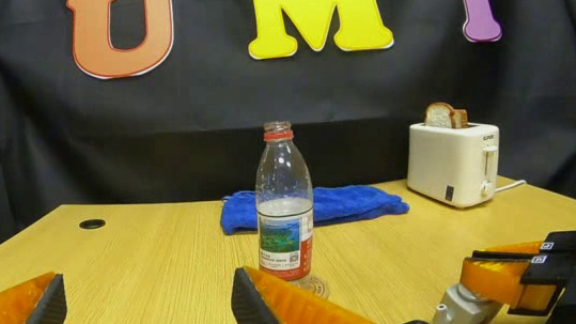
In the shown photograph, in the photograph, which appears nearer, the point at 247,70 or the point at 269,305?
the point at 269,305

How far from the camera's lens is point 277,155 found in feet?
1.13

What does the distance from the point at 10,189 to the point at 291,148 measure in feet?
2.38

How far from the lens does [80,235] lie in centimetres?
48.0

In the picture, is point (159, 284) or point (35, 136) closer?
point (159, 284)

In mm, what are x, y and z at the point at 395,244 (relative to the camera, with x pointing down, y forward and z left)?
(130, 466, -164)

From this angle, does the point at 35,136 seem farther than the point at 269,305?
Yes

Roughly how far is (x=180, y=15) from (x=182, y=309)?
634 millimetres

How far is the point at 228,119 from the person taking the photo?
2.196 ft

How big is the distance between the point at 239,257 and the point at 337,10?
586mm

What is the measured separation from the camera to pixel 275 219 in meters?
0.35

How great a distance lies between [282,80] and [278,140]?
36.8cm

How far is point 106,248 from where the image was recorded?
446mm

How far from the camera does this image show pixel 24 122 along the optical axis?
0.63 meters

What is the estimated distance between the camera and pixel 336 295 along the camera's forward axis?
346 millimetres

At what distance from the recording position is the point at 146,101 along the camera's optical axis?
2.122ft

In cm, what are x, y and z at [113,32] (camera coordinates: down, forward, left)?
(-32.6, 62.4, 36.2)
